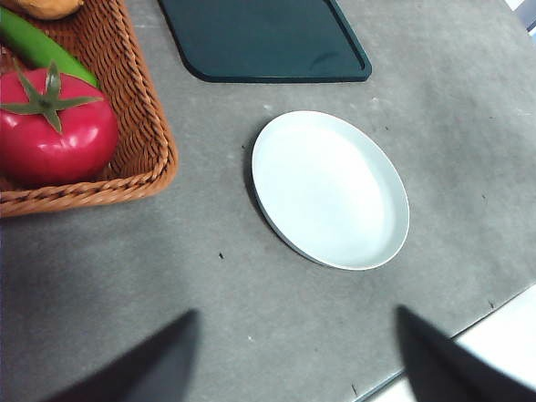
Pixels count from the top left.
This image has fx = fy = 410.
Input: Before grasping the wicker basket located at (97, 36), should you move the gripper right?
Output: nope
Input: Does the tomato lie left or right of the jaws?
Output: left
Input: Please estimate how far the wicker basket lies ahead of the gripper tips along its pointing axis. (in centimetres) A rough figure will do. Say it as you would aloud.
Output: twenty-seven centimetres
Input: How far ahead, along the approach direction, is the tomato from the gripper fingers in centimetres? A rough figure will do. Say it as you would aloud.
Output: fourteen centimetres
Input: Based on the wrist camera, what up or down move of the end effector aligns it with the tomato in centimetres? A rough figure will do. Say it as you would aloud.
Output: up: two centimetres
